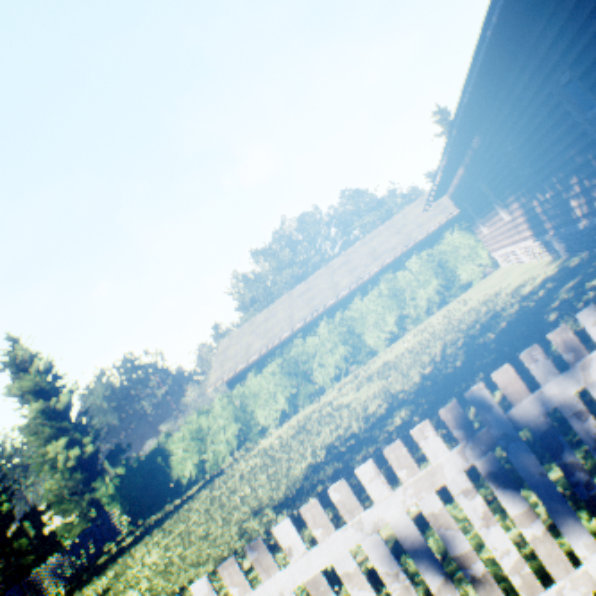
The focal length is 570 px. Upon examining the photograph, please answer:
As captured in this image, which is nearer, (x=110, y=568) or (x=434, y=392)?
(x=434, y=392)

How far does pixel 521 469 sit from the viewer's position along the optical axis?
3.19 m

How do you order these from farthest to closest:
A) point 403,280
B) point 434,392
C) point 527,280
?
point 403,280, point 527,280, point 434,392

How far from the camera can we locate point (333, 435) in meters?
14.9

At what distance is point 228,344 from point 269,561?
33793 millimetres

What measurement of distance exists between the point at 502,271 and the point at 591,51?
17.8 metres

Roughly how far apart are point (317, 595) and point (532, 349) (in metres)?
1.78

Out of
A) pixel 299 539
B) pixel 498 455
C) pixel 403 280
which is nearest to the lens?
pixel 299 539

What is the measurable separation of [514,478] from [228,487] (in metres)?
15.7

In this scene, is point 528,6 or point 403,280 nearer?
point 528,6

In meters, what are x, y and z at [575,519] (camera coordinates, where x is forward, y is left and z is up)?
(3.15, -1.43, -1.10)

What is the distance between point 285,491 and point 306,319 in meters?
18.8

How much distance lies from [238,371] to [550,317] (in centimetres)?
2395

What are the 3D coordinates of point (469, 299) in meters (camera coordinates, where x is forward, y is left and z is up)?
(22.41, -6.72, 0.09)

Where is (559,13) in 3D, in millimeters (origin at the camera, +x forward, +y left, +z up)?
(7686, -3875, 4194)

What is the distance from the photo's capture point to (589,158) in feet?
33.5

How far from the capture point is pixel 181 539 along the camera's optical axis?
16.8m

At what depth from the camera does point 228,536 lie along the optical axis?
12.5 m

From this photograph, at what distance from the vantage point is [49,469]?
32.6 meters

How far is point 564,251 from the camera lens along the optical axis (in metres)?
16.1

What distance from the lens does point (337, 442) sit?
14.2 m

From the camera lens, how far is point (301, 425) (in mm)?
22513

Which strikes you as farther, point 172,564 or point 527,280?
point 527,280
